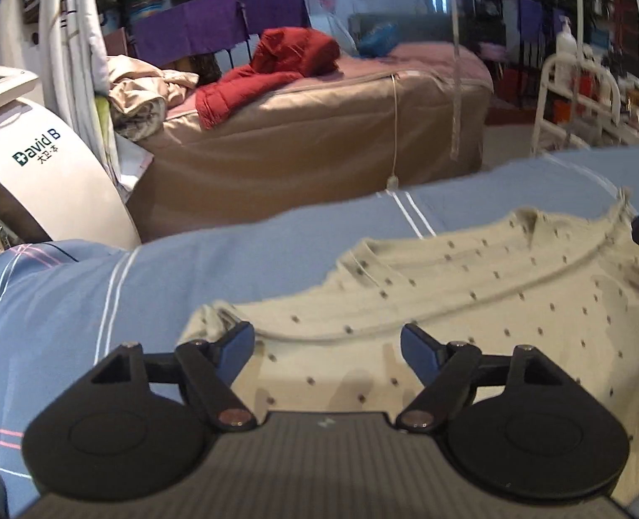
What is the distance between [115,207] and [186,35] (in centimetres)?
120.8

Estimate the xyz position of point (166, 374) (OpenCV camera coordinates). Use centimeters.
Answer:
(-4.9, 3.7, 8.5)

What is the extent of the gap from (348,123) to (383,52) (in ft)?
1.980

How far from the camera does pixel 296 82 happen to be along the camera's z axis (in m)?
0.826

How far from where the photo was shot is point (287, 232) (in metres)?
0.288

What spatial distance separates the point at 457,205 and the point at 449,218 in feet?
0.091

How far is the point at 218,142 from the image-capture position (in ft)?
2.659

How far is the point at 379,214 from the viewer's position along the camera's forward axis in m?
0.295

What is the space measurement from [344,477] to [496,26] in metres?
4.073

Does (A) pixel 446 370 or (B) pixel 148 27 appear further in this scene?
(B) pixel 148 27

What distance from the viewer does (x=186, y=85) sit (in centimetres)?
103.2

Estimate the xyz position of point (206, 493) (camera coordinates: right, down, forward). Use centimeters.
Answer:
(-1.9, 3.9, 3.8)

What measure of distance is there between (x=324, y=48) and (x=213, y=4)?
40.38 inches

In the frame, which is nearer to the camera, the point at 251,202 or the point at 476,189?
the point at 476,189

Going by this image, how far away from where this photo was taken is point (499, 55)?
7.631 ft

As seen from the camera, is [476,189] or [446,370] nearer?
[446,370]

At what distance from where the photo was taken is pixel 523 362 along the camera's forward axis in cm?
7.8

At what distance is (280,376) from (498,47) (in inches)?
148.19

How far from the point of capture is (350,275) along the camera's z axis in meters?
0.234

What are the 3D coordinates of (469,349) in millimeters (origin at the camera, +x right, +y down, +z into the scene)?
(50, 31, 92)

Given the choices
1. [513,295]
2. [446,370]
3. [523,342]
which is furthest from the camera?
[513,295]

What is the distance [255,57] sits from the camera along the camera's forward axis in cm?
101.2

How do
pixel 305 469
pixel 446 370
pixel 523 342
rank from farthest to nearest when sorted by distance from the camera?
pixel 523 342 > pixel 446 370 > pixel 305 469
